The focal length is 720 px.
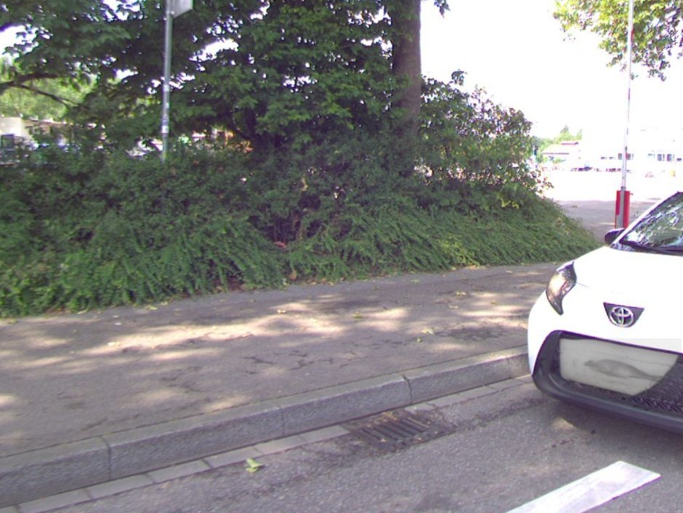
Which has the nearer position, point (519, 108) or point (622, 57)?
point (519, 108)

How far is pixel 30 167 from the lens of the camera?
23.5ft

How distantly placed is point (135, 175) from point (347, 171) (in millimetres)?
2661

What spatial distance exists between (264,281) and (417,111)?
3.87 meters

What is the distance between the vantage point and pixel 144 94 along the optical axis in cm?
735

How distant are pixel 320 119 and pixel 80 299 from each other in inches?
139

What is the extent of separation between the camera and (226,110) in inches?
368

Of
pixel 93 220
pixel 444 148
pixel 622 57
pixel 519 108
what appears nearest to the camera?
pixel 93 220

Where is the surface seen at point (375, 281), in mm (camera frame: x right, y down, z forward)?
(408, 278, 8591)

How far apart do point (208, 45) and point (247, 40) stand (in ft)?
5.91

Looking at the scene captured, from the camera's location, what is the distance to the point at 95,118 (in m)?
7.89

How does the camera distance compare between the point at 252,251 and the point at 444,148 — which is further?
the point at 444,148

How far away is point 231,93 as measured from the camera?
866 cm

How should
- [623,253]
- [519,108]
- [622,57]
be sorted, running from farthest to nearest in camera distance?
[622,57]
[519,108]
[623,253]

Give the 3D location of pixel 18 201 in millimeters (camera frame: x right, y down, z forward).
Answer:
(-3062, -518, 7155)

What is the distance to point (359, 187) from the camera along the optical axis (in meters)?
9.11

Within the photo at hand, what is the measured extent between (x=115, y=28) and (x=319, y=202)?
309 cm

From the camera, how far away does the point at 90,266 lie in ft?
22.9

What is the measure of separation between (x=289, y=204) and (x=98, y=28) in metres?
2.87

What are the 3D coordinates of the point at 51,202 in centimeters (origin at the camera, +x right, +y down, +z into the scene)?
(-287, -53, 742)

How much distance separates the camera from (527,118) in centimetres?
1115

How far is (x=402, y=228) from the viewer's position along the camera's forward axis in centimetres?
918
